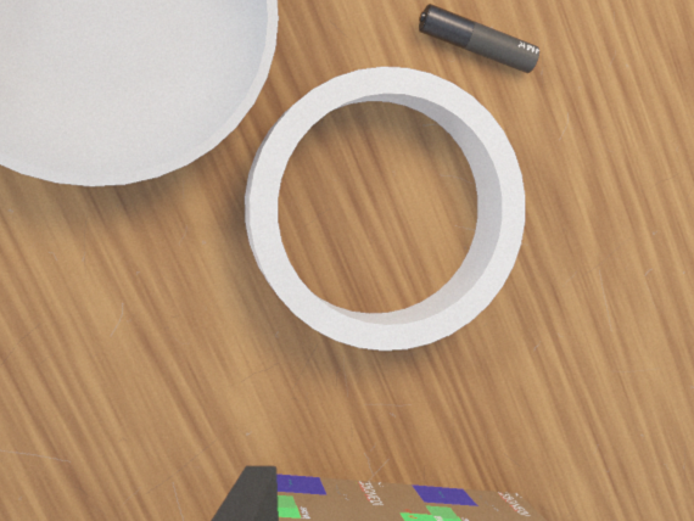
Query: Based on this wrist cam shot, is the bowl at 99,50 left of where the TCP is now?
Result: yes
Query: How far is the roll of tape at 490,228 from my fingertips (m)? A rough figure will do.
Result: 0.14
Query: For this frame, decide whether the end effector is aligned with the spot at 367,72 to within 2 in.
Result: no
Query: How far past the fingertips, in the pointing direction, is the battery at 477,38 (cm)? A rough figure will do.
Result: 15
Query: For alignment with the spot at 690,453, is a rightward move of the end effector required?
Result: yes
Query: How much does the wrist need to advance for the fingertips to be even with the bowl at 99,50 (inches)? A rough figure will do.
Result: 4
